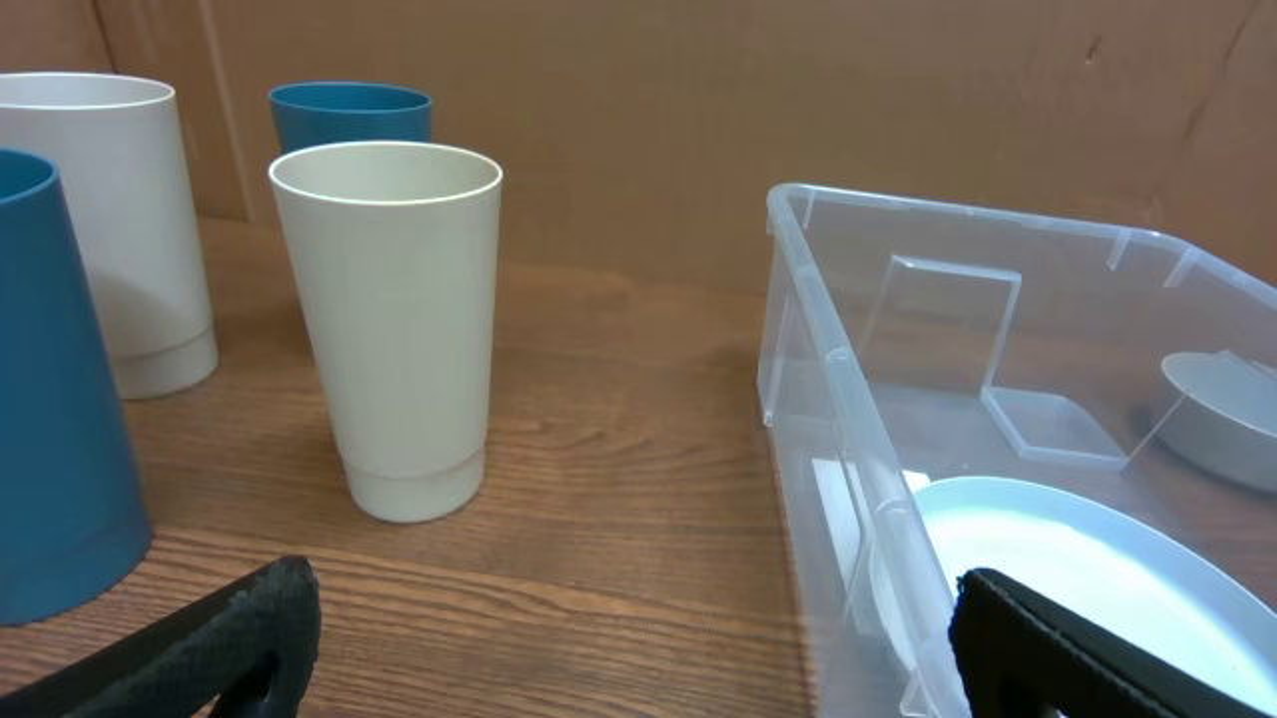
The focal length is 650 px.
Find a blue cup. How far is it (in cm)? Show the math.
Pixel: (326, 112)
Opposite edges: (273, 119), (429, 106)
Span in pixels = √((429 - 273)² + (119 - 106)²) = 157 px
True span ≈ 8.3 cm
Depth = focal length × true span / span in pixels = 650 × 8.3 / 157 = 34.4 cm
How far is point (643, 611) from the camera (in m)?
0.292
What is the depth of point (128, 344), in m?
0.359
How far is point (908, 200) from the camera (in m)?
0.431
